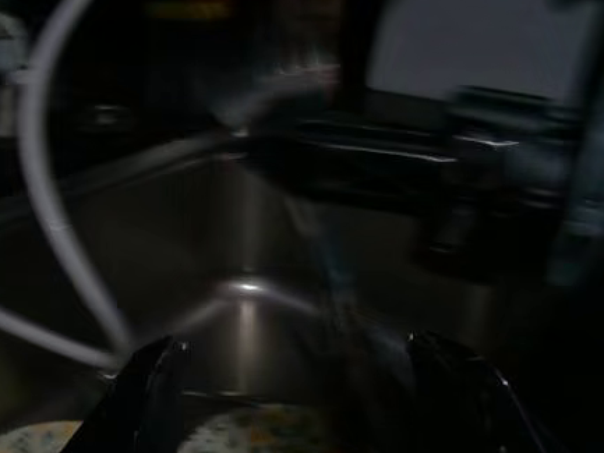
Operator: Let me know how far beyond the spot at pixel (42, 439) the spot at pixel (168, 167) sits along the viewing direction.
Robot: 10.0 cm
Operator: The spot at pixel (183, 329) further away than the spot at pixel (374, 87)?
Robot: no
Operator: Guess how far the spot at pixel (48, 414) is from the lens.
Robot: 45.5 cm
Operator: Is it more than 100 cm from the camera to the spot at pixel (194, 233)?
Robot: no
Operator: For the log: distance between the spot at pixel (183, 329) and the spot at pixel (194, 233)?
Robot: 10.1 cm
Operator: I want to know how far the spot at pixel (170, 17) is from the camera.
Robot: 56.8 cm
